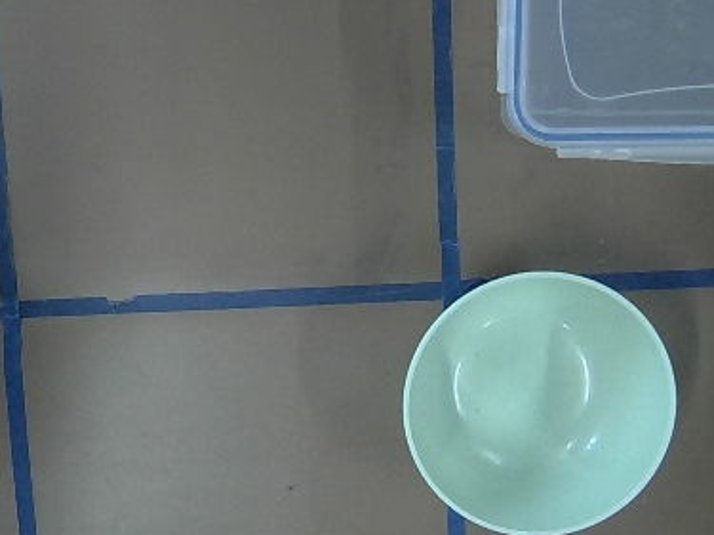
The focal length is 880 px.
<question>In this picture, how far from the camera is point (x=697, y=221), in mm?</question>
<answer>487 millimetres.</answer>
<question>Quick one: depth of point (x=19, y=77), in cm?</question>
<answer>47.3 centimetres.</answer>
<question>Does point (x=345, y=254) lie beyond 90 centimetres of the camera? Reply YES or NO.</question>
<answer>NO.</answer>
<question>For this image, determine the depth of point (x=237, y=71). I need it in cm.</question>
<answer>47.5 centimetres.</answer>
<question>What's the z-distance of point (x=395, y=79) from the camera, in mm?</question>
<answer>477 millimetres.</answer>
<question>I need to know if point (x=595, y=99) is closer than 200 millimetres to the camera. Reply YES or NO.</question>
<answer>NO.</answer>
